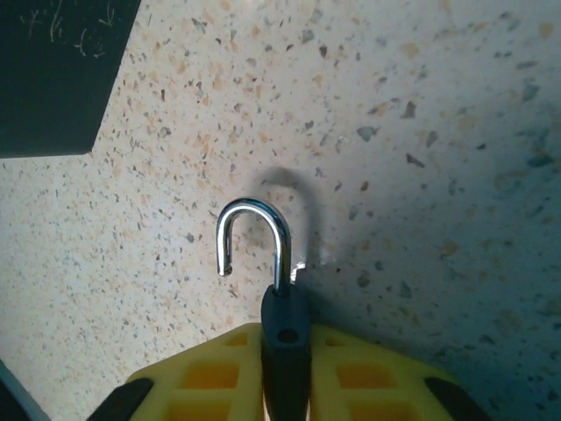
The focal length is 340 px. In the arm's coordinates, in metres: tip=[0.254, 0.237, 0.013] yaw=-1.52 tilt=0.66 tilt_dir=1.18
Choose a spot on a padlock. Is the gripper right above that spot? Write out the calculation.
Padlock: pixel (281, 337)
Where the gripper would land: (298, 332)
Offset right in the image ≈ 0.007 m (as if seen from straight overhead; perspective puts the point's pixel left of the landing spot)
Offset up in the image ≈ 0.010 m
Image right, in the arm's axes = (cos(yaw), sin(yaw)) = (cos(-1.52), sin(-1.52)) = (0.051, -0.999)
Image up, in the arm's axes = (-sin(yaw), cos(yaw)) = (0.999, 0.051)
Move = offset right × image right + offset up × image up = 0.007 × (0.051, -0.999) + 0.010 × (0.999, 0.051) = (0.010, -0.006) m
New position = tip + move = (0.254, 0.237) + (0.010, -0.006) = (0.264, 0.231) m
Distance to move = √(0.010² + (-0.006)²) = 0.012 m
Lined up (within 0.02 m)? 0.012 < 0.02, so yes
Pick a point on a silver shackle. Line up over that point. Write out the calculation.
Silver shackle: pixel (255, 234)
Where the gripper would land: (298, 332)
Offset right in the image ≈ -0.014 m
Offset up in the image ≈ 0.027 m
Image right, in the arm's axes = (cos(yaw), sin(yaw)) = (cos(-1.52), sin(-1.52)) = (0.051, -0.999)
Image up, in the arm's axes = (-sin(yaw), cos(yaw)) = (0.999, 0.051)
Move = offset right × image right + offset up × image up = -0.014 × (0.051, -0.999) + 0.027 × (0.999, 0.051) = (0.026, 0.015) m
New position = tip + move = (0.254, 0.237) + (0.026, 0.015) = (0.280, 0.252) m
Distance to move = √(0.026² + 0.015²) = 0.030 m
Lined up before the move (within 0.02 m)? 0.030 ≥ 0.02, so no
